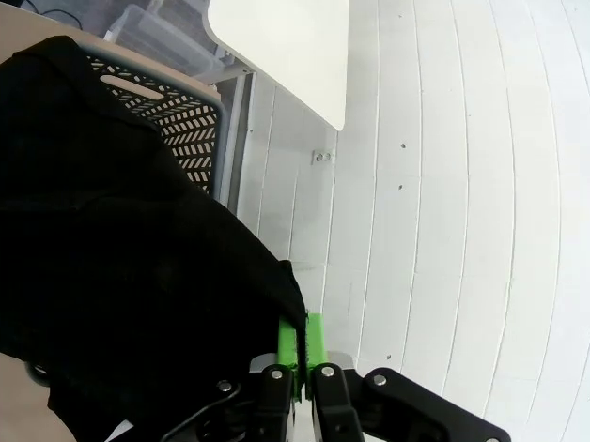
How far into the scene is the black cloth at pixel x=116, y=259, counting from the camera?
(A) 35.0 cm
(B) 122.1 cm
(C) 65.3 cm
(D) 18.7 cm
(D)

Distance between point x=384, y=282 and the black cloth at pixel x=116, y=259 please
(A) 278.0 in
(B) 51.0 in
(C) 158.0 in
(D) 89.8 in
(B)

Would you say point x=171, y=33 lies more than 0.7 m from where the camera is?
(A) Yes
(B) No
(A)

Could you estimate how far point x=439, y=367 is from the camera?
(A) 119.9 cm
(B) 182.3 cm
(A)

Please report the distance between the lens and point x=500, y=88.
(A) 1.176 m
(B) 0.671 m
(A)

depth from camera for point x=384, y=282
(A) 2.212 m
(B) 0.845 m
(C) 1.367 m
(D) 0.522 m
(C)

